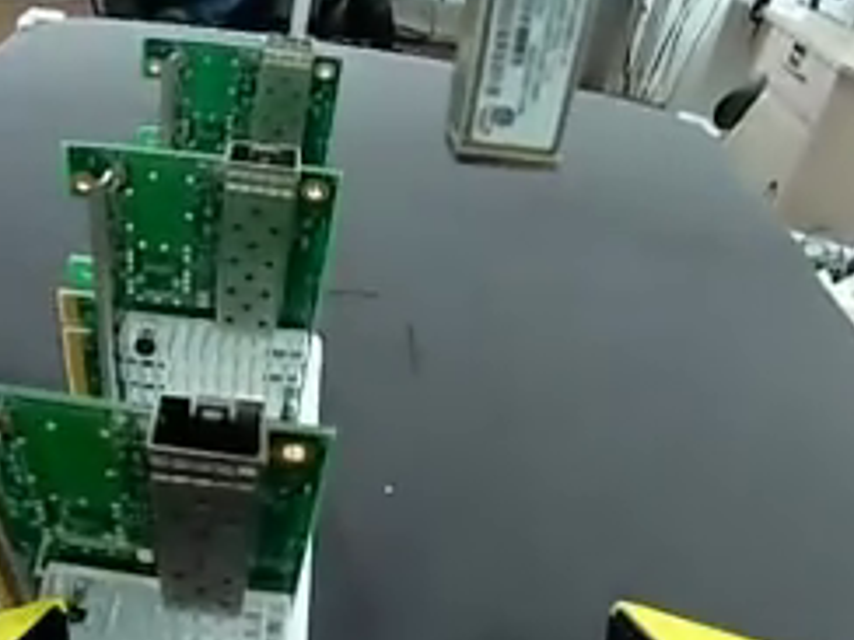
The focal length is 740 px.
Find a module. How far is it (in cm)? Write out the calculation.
Pixel: (225, 85)
Edge pixels: (162, 101), (337, 101)
Size in the image = 337 − 162 = 175 px
True size ≈ 5.6 cm
Depth = focal length × true size / size in the image = 740 × 5.6 / 175 = 23.7 cm
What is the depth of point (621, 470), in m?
0.313
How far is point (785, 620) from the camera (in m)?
0.259
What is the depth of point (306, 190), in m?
0.165
